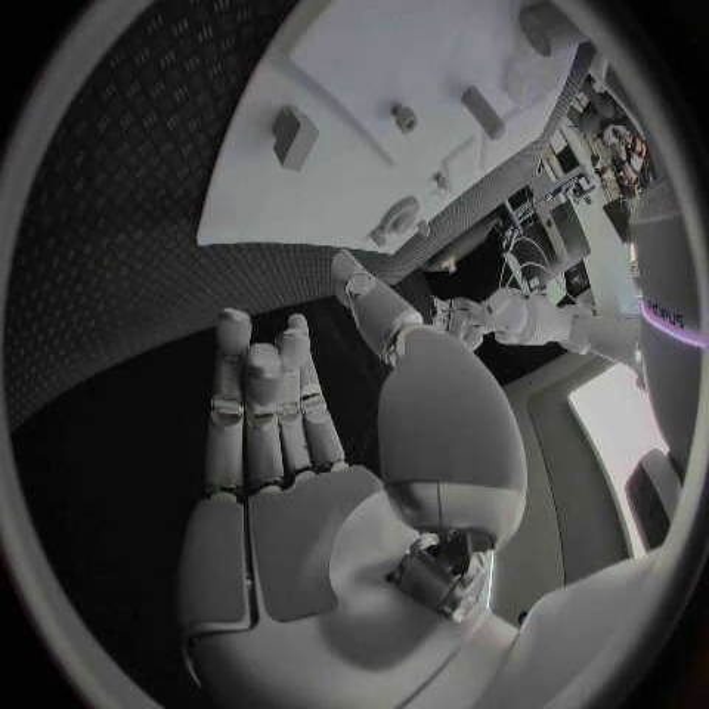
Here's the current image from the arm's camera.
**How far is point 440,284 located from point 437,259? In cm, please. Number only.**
188.8

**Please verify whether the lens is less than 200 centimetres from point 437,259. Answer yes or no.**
Yes.

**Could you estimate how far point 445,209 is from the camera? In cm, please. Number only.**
34.3

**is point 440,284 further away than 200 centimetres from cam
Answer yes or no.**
Yes.

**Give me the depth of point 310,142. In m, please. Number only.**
0.077

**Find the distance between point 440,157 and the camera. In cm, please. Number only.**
17.5

